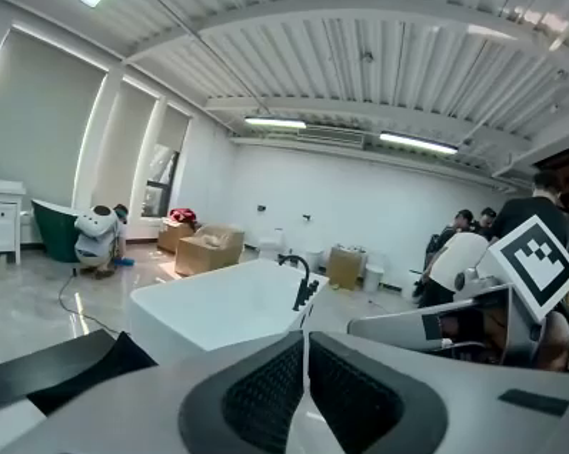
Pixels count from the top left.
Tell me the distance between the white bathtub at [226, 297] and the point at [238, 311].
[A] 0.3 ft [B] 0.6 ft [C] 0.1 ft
B

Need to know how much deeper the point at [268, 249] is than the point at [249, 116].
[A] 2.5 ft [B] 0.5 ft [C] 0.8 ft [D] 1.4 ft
A

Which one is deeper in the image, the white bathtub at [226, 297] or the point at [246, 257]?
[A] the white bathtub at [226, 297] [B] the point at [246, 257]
B

